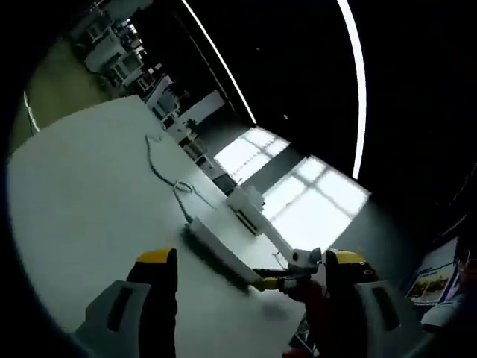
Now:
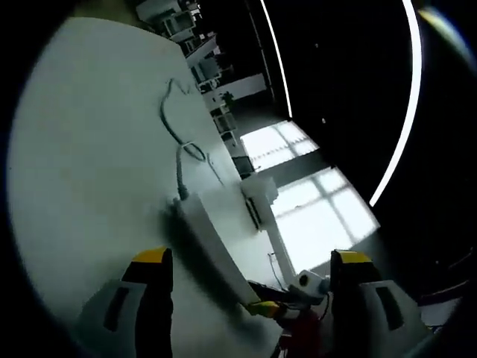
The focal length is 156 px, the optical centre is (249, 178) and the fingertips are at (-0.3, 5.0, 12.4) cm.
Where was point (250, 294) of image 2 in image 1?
[255, 276]
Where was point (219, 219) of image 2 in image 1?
[219, 233]
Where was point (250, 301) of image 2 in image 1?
[254, 280]
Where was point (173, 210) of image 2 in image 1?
[186, 231]
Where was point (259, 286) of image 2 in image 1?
[263, 270]
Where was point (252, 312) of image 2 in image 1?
[259, 288]
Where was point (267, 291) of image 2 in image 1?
[269, 272]
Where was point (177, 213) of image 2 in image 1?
[189, 232]
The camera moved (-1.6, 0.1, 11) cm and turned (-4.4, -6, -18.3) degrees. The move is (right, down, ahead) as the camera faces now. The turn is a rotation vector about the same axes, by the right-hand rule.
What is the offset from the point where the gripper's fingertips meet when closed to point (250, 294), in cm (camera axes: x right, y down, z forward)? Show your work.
Same point in image 1: (255, 276)
Lens distortion: too large to triangulate
Depth by eye: about 18.9 cm
Right of the camera: about 0.2 cm
Down from the camera: about 17.5 cm
Offset = (right, down, depth) - fingertips = (0.2, 17.5, 18.9) - (-0.3, 5.0, 12.4) = (0.5, 12.5, 6.5) cm
Between the fingers? no
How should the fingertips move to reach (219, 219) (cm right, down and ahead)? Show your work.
Same point in image 1: (219, 233)
Lens distortion: too large to triangulate
Depth by eye: about 36.1 cm
Right of the camera: about -7.2 cm
Down from the camera: about 9.8 cm
Offset = (right, down, depth) - fingertips = (-7.2, 9.8, 36.1) - (-0.3, 5.0, 12.4) = (-6.9, 4.8, 23.7) cm
Between the fingers? no
